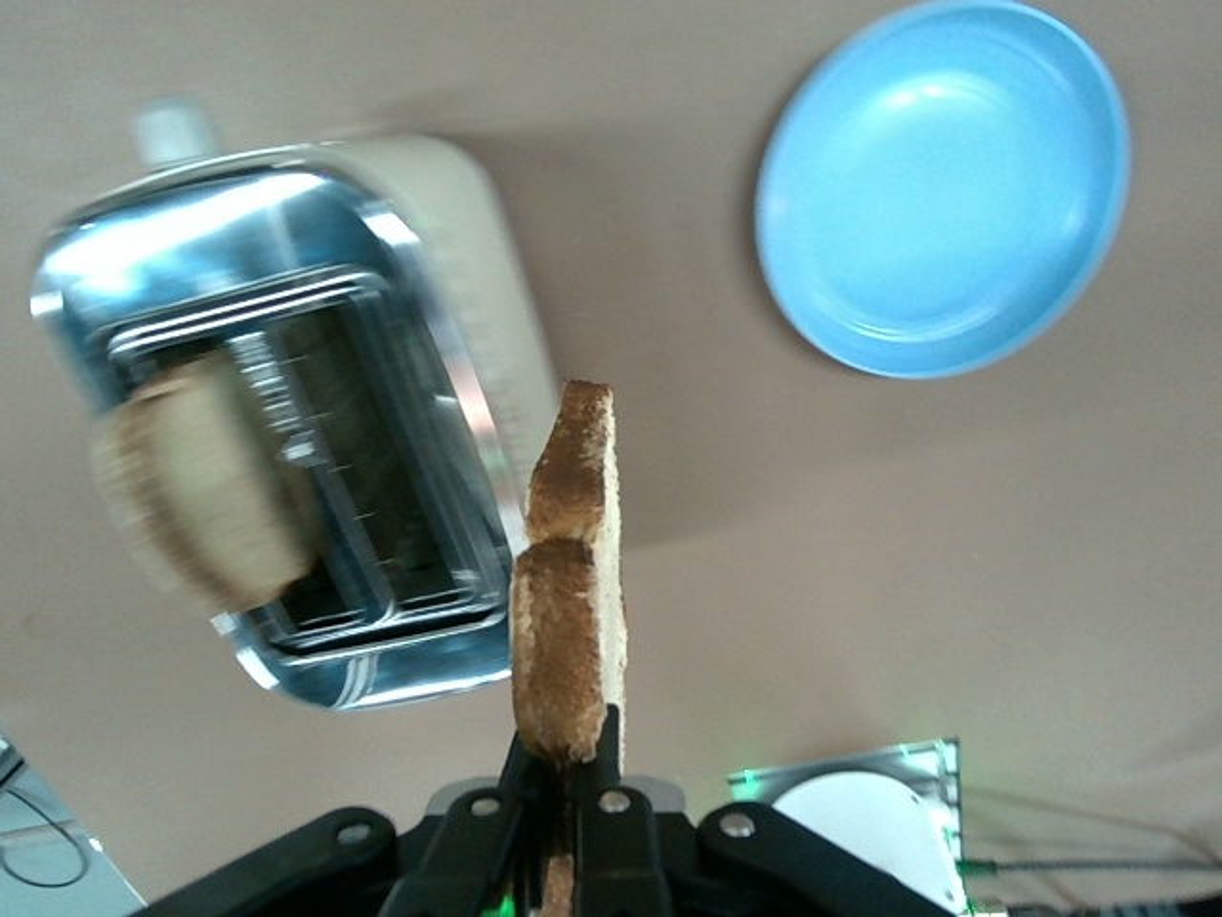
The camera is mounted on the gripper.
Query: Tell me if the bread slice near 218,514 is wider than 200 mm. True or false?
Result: false
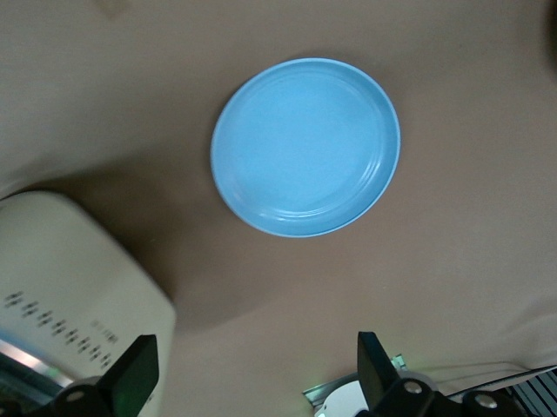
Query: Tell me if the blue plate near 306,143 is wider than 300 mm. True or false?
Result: false
